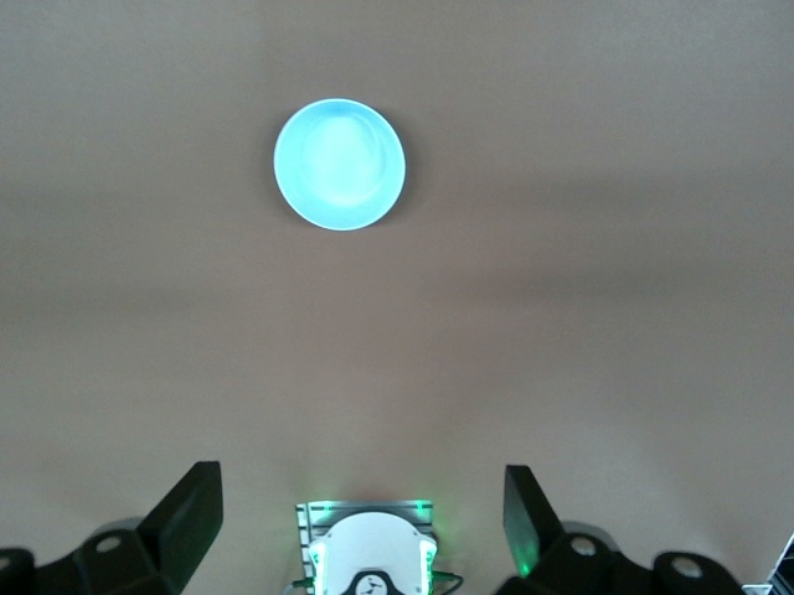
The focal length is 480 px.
Is it a move to the right to line the TCP up with the blue bowl at [338, 155]?
Answer:
no
depth from camera for the blue bowl at [338, 155]
Measure in mm.
Answer:
approx. 481 mm
wrist camera: gripper needs up or down to point at the blue bowl at [338, 155]?
Answer:
up
